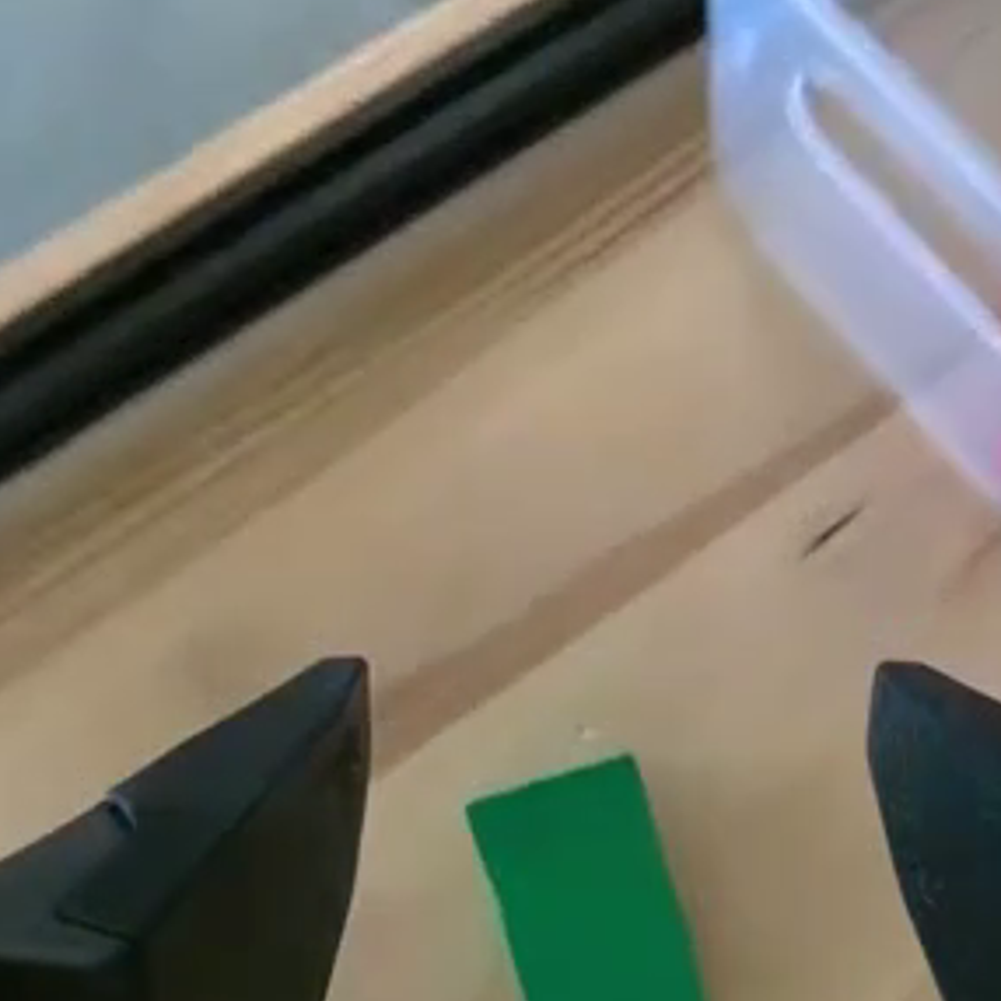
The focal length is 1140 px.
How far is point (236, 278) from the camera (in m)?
0.236
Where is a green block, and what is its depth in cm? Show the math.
Pixel: (565, 831)
Edge pixels: (520, 974), (684, 923)
Apparent span = √((684 − 520)² + (974 − 923)²) = 172 px
True span ≈ 3.1 cm
Distance = focal length × true span ÷ apparent span = 1140 × 3.1 ÷ 172 = 20.5 cm
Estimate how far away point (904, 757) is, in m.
0.099
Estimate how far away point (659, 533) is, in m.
0.227
